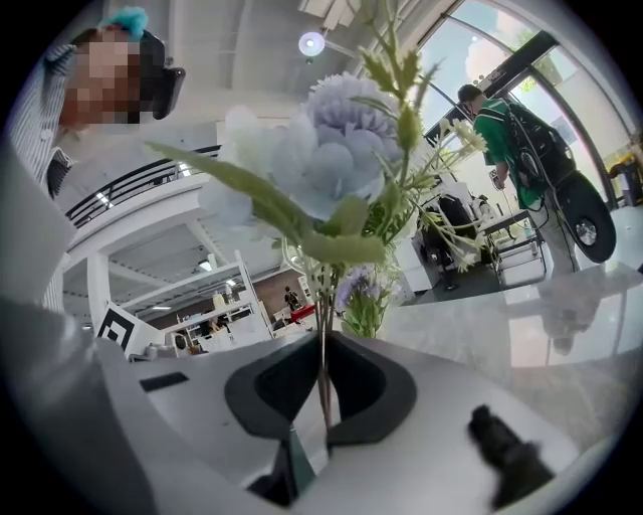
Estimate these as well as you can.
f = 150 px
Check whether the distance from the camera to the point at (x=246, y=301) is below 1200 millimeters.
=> No.
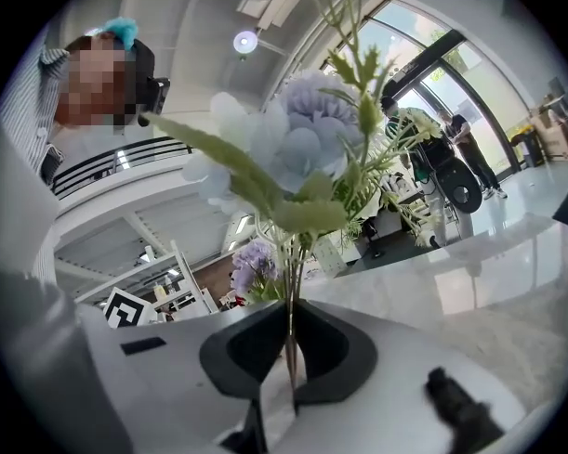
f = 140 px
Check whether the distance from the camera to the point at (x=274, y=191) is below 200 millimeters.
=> Yes.
